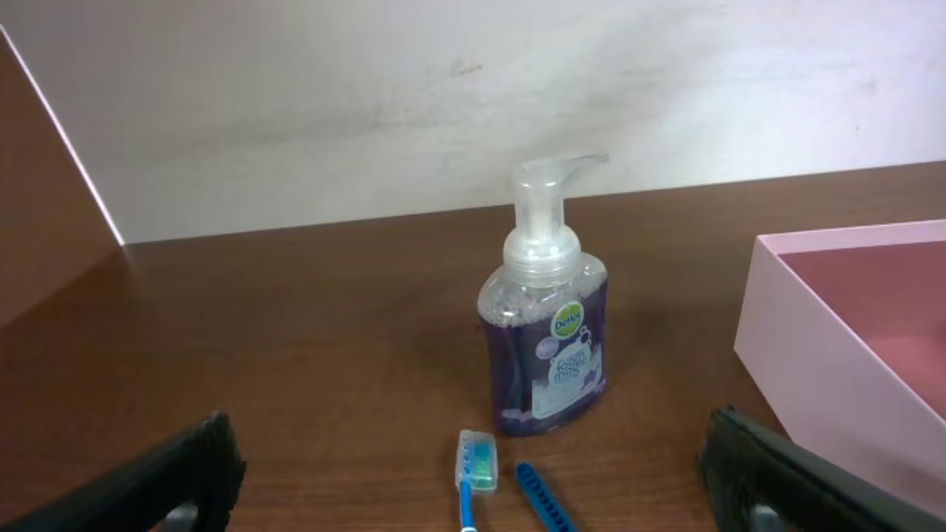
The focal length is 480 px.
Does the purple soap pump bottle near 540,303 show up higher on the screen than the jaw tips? yep
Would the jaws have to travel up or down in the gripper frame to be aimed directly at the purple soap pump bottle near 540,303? down
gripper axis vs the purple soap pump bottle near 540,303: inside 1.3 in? nope
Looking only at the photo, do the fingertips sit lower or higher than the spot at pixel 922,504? higher
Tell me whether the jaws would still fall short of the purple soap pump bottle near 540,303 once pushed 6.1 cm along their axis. yep
